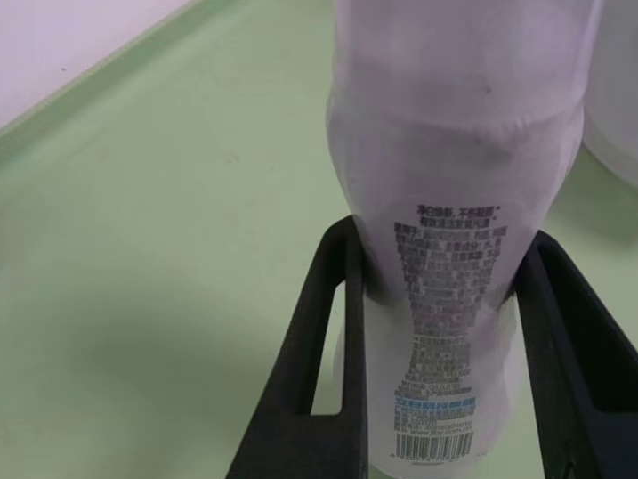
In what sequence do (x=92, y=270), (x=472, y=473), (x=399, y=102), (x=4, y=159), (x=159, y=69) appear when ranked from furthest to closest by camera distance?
(x=159, y=69) → (x=4, y=159) → (x=92, y=270) → (x=472, y=473) → (x=399, y=102)

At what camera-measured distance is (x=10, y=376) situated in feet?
0.64

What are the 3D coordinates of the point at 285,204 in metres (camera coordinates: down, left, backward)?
(-0.014, 0.012, -0.232)

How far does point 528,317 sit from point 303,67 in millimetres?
183

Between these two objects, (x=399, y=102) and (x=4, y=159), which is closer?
(x=399, y=102)

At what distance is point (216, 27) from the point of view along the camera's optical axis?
0.28 metres

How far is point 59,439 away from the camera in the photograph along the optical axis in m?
0.19

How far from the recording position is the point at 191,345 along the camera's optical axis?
20.1cm

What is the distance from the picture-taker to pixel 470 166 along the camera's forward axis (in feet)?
0.34

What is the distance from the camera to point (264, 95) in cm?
26.1

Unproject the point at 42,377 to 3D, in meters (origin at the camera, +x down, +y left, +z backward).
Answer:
(0.045, 0.088, -0.196)

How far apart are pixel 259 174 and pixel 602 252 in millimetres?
144

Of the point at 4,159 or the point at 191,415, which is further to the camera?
the point at 4,159

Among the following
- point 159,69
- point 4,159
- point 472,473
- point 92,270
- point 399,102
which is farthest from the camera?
point 159,69

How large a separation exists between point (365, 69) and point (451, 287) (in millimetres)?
51

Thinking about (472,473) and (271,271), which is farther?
(271,271)

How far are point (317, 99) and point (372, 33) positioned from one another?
164mm

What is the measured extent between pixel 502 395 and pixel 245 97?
17.0cm

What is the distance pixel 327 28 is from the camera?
0.29 meters

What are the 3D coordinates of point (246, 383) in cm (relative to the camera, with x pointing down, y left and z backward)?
(4.8, 2.4, -19.5)

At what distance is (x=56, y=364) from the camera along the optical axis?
19.8cm

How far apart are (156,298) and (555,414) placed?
149mm

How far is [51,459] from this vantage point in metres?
0.18
